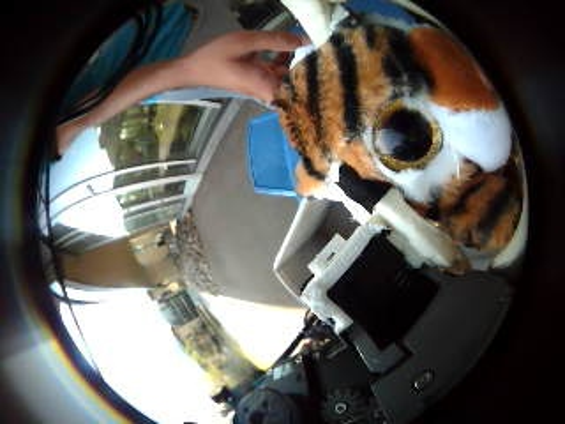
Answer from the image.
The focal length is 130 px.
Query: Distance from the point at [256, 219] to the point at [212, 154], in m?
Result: 1.437
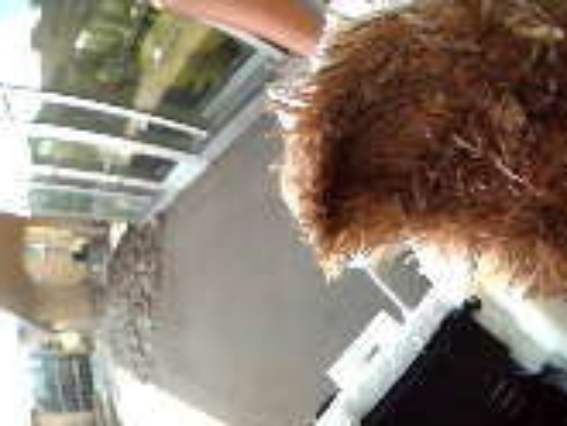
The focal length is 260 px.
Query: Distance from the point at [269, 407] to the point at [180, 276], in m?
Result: 2.185
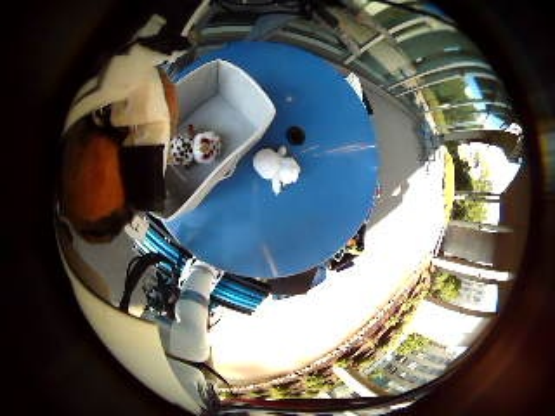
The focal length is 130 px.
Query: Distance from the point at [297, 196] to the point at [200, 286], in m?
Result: 0.450
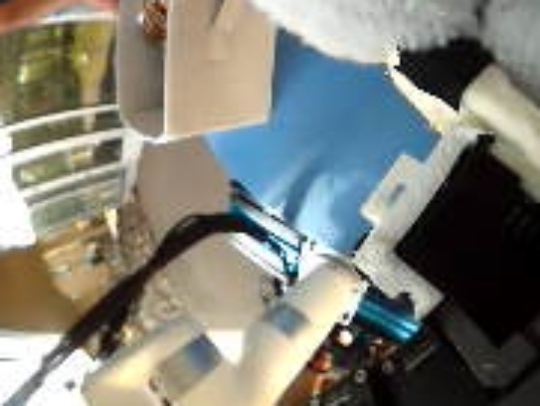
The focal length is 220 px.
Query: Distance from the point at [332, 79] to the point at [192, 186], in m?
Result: 2.279
